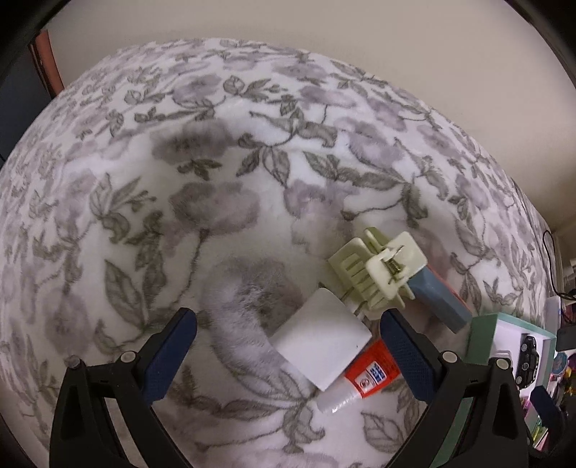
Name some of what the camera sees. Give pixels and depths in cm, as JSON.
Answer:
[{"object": "orange glue tube", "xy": [363, 374], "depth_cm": 10.8}, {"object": "floral blanket", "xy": [180, 180], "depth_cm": 15.4}, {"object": "small white block", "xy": [319, 341], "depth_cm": 10.5}, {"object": "blue-and-pink block", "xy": [439, 298], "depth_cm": 11.2}]

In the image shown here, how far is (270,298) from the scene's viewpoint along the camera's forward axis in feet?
0.441

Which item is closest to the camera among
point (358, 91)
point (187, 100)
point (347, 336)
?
point (347, 336)

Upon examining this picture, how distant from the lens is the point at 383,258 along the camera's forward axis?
106mm

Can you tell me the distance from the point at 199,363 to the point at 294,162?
16.0cm

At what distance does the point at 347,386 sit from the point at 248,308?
3.00 inches

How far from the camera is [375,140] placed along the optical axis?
17.8cm

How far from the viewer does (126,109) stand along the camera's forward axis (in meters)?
0.181

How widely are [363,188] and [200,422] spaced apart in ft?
0.690

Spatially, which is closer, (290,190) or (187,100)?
(290,190)

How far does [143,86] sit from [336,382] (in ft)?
1.290

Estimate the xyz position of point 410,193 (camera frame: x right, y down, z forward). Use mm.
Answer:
(110, -48, 172)

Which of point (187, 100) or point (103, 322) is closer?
point (103, 322)

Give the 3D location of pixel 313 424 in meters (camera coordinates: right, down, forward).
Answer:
(0.017, 0.115, 0.109)

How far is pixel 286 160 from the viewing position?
0.167 meters

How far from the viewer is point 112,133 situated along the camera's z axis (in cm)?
16.6

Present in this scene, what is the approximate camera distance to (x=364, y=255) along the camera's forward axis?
11.8 cm

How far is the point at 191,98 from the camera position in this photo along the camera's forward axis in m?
0.191
